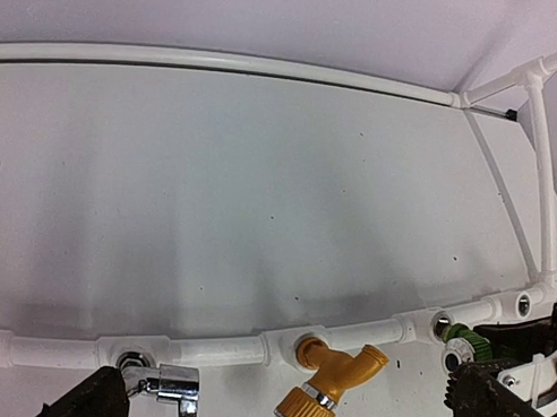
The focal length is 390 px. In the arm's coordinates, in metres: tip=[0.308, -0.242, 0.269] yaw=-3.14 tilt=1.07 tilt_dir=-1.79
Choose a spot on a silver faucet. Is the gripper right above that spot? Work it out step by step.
Silver faucet: pixel (171, 383)
Going straight down, the gripper lands at: (198, 405)
Offset right in the picture ≈ -0.020 m
Offset up in the picture ≈ 0.014 m
Picture right, in the arm's axes = (cos(yaw), sin(yaw)) = (cos(-3.14), sin(-3.14)) = (-1.000, -0.002)
Picture up, in the arm's axes = (-sin(yaw), cos(yaw)) = (0.002, -1.000)
Move = offset right · picture right + offset up · picture up = -0.020 · (-1.000, -0.002) + 0.014 · (0.002, -1.000) = (0.020, -0.014) m
New position = tip + move = (0.308, -0.242) + (0.020, -0.014) = (0.328, -0.256) m
Distance to move = √(0.020² + (-0.014)²) = 0.024 m
Lined up (within 0.02 m)? 0.024 ≥ 0.02, so no
